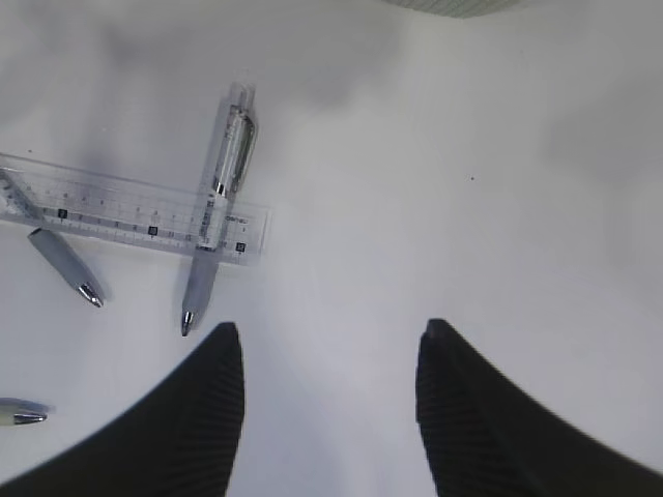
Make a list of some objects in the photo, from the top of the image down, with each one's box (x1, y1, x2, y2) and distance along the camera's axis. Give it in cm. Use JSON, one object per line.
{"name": "grey pen", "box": [181, 88, 256, 337], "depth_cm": 29.1}
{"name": "clear plastic ruler", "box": [0, 153, 269, 265], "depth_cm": 28.6}
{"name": "grey pen", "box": [0, 169, 104, 308], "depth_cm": 29.2}
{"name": "grey pen", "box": [0, 400, 48, 427], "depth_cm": 30.1}

